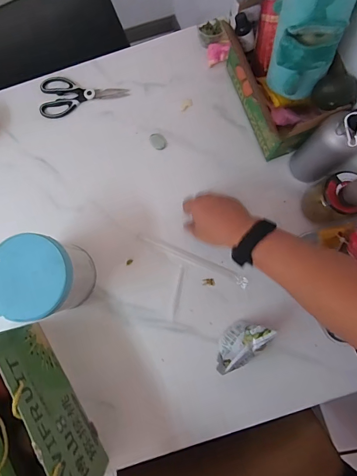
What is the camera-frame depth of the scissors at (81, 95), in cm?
71.9
